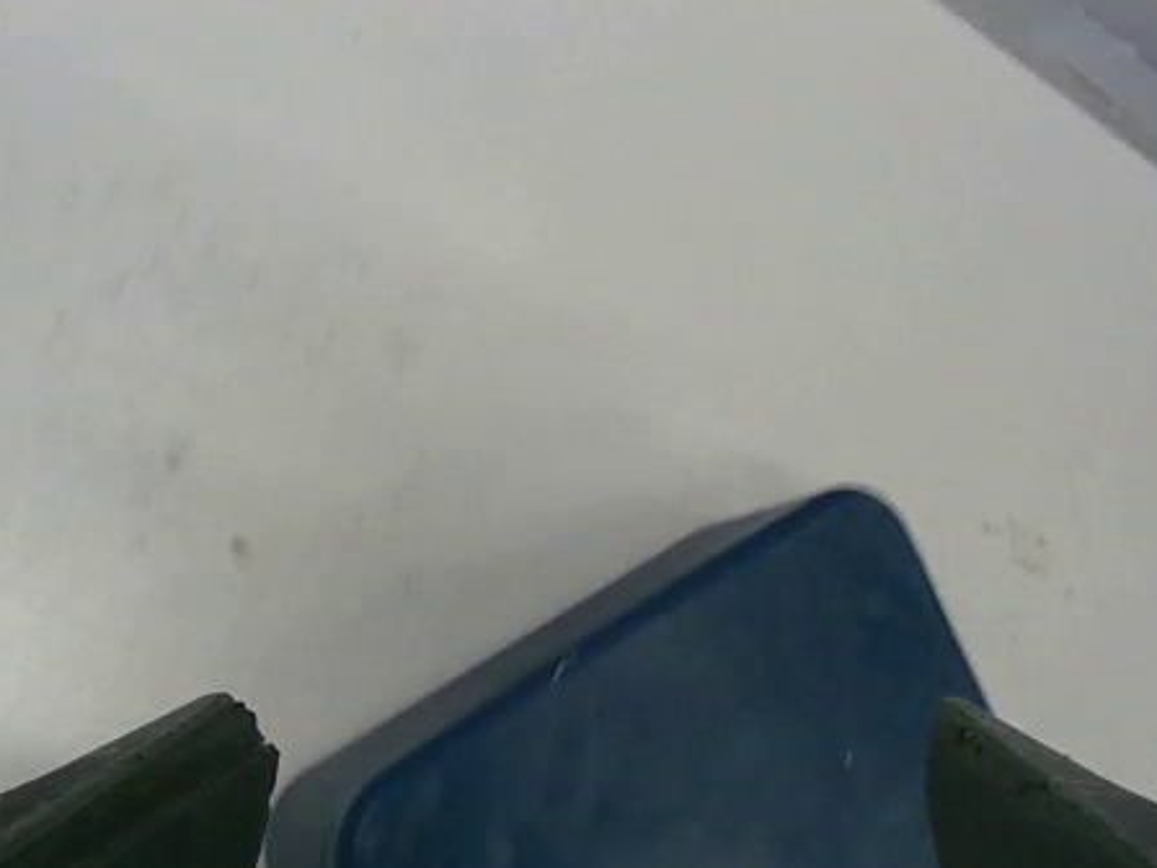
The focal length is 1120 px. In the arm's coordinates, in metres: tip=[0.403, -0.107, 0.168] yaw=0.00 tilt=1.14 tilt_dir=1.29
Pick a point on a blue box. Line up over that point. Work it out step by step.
Blue box: at (603, 864)
Going straight down, the gripper lands at: (278, 744)
Gap right in the image ≈ 0.060 m
Gap up in the image ≈ -0.027 m
Image right, in the arm's axes = (cos(yaw), sin(yaw)) = (cos(0.00), sin(0.00)) = (1.000, 0.000)
Image up, in the arm's axes = (-sin(yaw), cos(yaw)) = (0.000, 1.000)
Move = gap right * image right + gap up * image up = 0.060 * (1.000, 0.000) + (-0.027) * (0.000, 1.000) = (0.060, -0.027) m
New position = tip + move = (0.403, -0.107) + (0.060, -0.027) = (0.463, -0.134) m
Distance to move = sqrt(0.060^2 + (-0.027)^2) = 0.066 m
Lined up before moving (within 0.02 m)? 0.066 >= 0.02, so no
